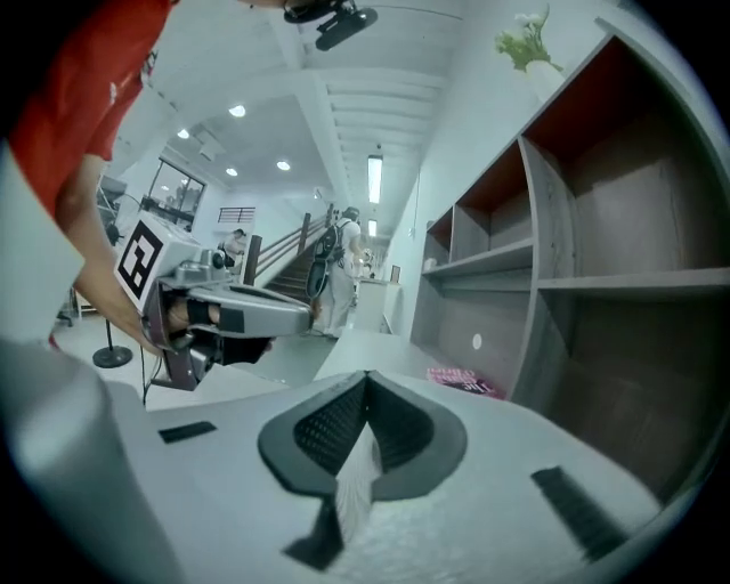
Of the spot at (487, 290) and the spot at (415, 171), which is a longer way from the camera?
A: the spot at (415, 171) B: the spot at (487, 290)
A
In the actual world, the pink book seen at (465, 380) is how far from the spot at (519, 289)?
A: 14 cm B: 51 cm C: 27 cm D: 99 cm
C
Need depth of the spot at (381, 151) from the camera.
A: 210 cm B: 440 cm C: 924 cm
A
Which one is less deep in the scene, the pink book seen at (465, 380) or the spot at (338, 157)?
A: the pink book seen at (465, 380) B: the spot at (338, 157)
A
